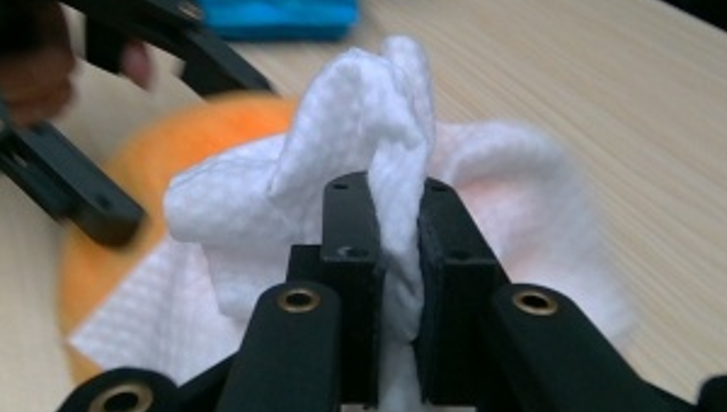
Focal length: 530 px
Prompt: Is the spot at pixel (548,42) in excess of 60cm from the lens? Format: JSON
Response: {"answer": false}

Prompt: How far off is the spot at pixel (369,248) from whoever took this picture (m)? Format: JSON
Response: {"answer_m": 0.076}

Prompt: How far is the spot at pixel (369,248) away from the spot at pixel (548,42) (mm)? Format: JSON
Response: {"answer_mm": 386}

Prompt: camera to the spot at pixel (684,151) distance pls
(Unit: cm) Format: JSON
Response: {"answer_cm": 33.5}

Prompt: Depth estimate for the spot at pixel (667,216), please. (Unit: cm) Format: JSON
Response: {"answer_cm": 29.4}

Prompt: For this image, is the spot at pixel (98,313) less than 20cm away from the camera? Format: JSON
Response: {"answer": true}

